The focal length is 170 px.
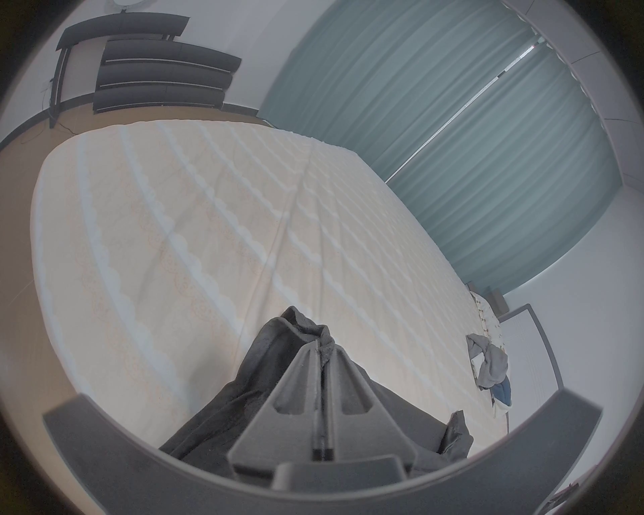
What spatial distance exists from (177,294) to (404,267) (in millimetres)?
507

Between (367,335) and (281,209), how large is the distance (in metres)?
0.246

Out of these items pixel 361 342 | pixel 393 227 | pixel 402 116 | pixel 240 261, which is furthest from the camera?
pixel 402 116

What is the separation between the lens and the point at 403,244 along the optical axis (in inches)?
22.95

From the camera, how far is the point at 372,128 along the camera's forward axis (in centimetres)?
125.8

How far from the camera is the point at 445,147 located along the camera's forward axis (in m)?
1.061

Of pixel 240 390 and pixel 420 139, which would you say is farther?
pixel 420 139

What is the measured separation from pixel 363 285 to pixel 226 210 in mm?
255

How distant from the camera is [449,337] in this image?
442 millimetres

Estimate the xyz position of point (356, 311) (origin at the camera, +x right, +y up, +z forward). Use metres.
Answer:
(0.055, -0.084, 0.260)

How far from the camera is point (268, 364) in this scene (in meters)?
0.136

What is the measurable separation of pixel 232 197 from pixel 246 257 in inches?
4.12

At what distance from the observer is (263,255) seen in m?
0.215

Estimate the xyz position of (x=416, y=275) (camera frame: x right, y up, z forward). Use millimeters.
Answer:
(304, -56, 507)

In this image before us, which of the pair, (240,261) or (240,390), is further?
(240,261)

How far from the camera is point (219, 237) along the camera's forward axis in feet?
0.618

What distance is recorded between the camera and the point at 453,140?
3.288 feet

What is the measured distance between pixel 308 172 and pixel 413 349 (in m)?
0.481

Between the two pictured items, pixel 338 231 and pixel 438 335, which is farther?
pixel 438 335

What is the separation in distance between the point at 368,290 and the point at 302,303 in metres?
0.148

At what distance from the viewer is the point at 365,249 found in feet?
1.254

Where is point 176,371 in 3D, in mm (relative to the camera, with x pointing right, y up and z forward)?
(-115, -91, 97)

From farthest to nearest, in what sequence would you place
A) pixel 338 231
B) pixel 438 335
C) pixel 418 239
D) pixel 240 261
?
pixel 418 239 → pixel 438 335 → pixel 338 231 → pixel 240 261
